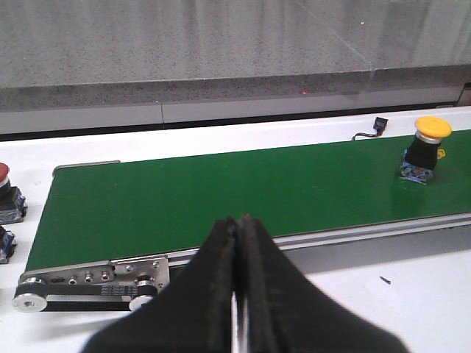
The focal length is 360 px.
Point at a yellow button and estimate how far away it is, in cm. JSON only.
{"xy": [432, 126], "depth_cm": 40.7}
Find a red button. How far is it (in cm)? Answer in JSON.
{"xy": [4, 168], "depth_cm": 43.0}
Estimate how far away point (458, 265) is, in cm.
43.0
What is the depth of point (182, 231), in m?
0.369
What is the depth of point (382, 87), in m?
0.667
